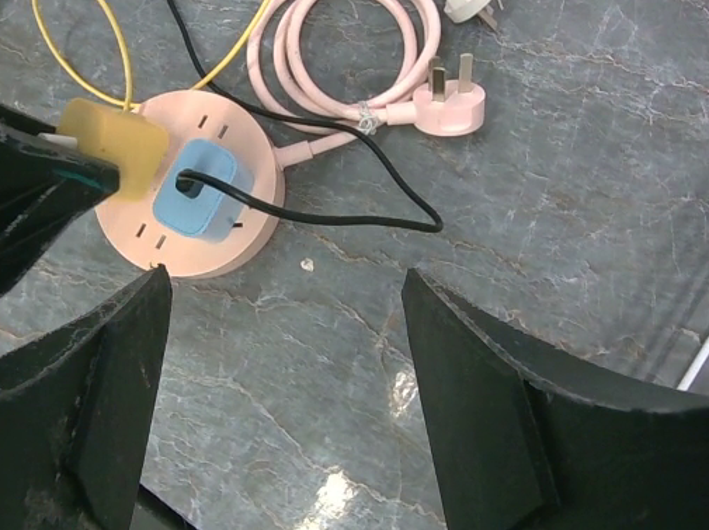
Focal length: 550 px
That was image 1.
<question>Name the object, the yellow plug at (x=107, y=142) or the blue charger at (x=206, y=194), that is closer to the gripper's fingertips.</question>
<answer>The blue charger</answer>
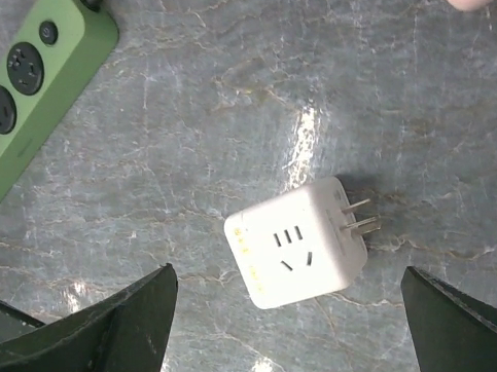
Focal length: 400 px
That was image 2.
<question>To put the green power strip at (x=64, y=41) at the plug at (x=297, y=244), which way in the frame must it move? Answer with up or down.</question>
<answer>Down</answer>
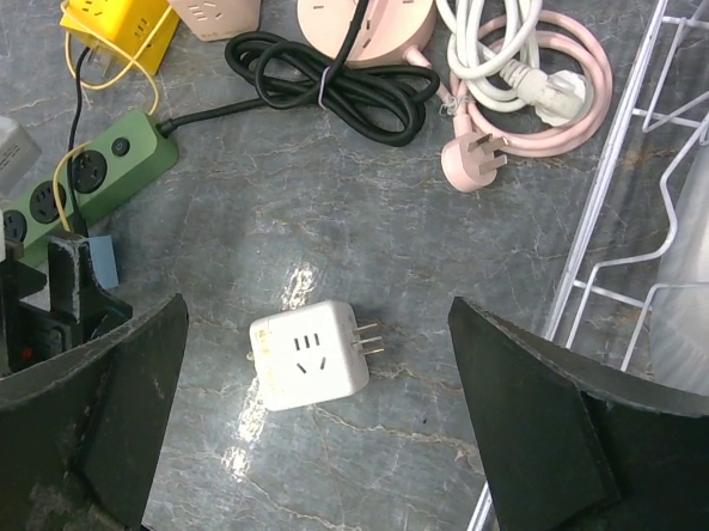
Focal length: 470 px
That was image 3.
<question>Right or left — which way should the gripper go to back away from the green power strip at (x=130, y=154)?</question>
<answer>Right</answer>
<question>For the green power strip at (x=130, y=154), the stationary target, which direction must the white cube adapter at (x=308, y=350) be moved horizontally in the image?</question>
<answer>Left</answer>
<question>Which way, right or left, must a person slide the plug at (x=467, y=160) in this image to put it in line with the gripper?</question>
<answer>Left</answer>
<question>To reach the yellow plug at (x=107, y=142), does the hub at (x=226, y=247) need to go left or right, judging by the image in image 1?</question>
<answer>Left</answer>
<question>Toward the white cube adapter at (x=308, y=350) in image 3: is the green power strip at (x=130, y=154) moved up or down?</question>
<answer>Down</answer>
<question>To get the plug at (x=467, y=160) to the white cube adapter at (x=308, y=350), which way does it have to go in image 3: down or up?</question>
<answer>Down</answer>
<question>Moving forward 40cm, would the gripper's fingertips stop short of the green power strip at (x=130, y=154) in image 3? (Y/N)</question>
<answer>N</answer>
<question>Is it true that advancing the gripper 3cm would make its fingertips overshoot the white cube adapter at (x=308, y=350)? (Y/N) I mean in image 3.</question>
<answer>N</answer>
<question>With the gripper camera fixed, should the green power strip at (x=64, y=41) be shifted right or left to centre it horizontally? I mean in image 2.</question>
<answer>Right</answer>
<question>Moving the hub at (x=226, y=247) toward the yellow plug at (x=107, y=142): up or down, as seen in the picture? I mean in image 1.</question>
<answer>Up</answer>
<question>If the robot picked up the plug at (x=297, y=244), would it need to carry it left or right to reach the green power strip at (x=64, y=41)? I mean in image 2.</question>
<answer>Left</answer>
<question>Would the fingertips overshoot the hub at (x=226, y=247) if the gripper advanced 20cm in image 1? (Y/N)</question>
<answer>Y</answer>
